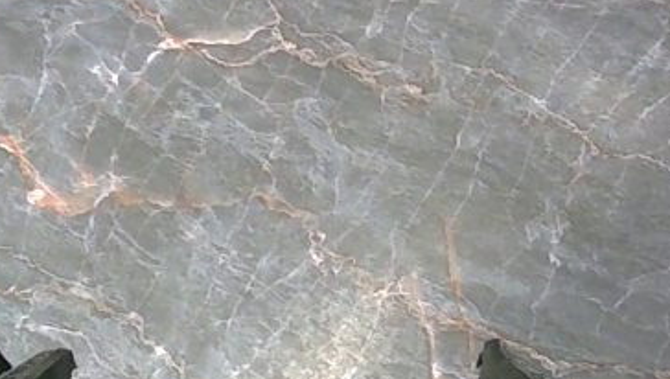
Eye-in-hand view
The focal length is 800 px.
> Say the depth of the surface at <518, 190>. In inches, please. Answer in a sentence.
The depth is 8.4 in.
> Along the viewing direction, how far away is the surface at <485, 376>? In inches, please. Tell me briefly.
Estimated at 5.6 in.
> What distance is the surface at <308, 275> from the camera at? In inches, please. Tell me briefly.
Approximately 8.7 in.
